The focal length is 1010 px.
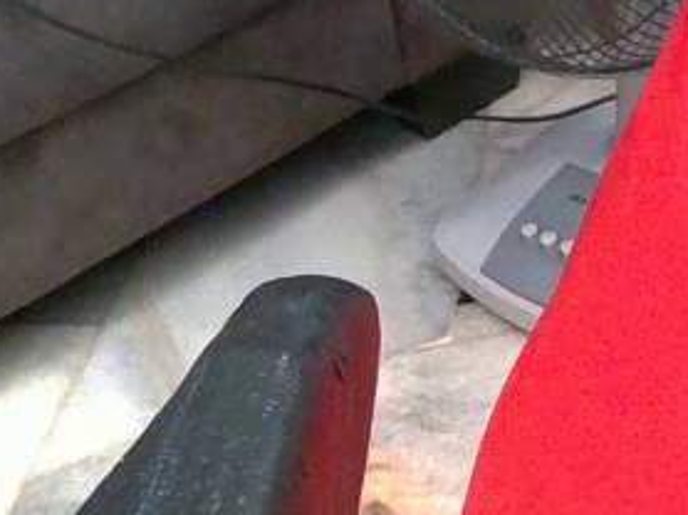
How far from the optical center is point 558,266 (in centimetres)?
70.3

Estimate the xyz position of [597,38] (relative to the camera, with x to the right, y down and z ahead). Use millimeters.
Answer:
(130, -113, 507)

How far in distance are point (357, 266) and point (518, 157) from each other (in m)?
0.155

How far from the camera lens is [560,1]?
0.489 metres

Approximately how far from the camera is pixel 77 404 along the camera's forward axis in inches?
30.45

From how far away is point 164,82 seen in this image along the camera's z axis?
0.693 m

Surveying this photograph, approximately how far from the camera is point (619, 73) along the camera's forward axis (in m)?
0.528

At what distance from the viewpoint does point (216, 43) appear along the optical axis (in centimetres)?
69.7

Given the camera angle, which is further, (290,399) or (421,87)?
(421,87)

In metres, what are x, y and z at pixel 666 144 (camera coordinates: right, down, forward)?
(0.099, -0.035, 0.300)

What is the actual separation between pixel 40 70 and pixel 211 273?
10.31 inches

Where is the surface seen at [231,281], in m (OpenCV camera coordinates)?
(-0.088, 0.019, 0.831)

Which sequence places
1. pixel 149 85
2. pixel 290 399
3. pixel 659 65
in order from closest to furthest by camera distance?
pixel 290 399 → pixel 659 65 → pixel 149 85

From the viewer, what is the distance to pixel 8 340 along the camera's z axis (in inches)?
32.93

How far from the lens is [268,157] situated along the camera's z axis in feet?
2.588

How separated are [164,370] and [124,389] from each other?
3.1 cm

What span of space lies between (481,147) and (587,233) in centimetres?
57.2

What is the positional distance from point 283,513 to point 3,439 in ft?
2.450

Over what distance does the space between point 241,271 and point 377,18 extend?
23.0 centimetres

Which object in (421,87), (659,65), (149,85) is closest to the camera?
(659,65)

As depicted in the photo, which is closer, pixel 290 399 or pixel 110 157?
pixel 290 399

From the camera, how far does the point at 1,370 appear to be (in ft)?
2.672

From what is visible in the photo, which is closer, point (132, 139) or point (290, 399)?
point (290, 399)
